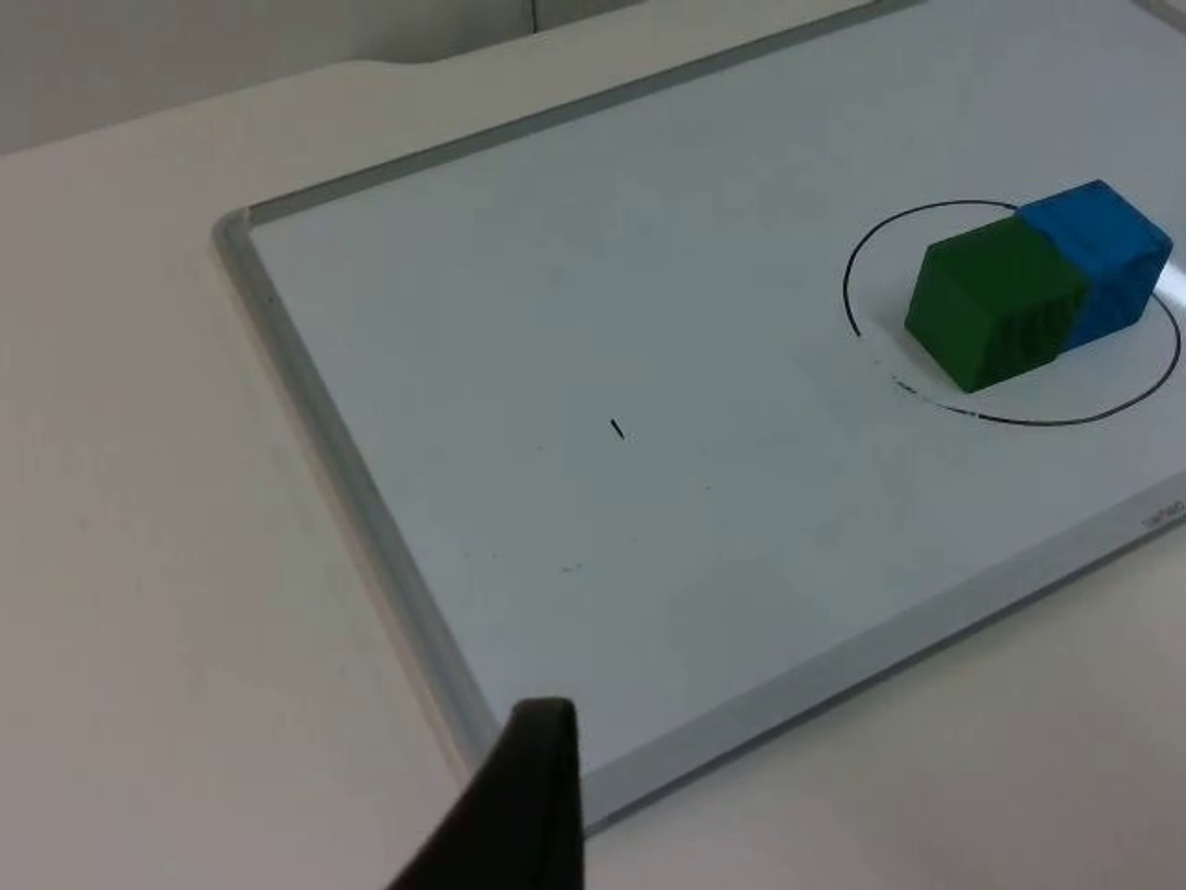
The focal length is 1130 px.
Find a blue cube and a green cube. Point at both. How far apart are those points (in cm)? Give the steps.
Blue cube: at (1097, 230), depth: about 50.4 cm
Green cube: at (997, 301), depth: about 48.1 cm
Difference in the image plane: about 6.2 cm
Depth difference = 50.4 - 48.1 = 2.3 cm
Distance = sqrt(difference in the image plane^2 + depth difference^2) = sqrt(6.2^2 + 2.3^2) = 6.6 cm
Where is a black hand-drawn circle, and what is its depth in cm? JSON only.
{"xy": [966, 203], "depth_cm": 60.5}
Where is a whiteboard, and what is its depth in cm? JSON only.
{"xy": [673, 490], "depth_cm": 48.6}
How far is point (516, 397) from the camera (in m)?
0.53
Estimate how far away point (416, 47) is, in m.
0.75
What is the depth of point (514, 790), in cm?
9.7
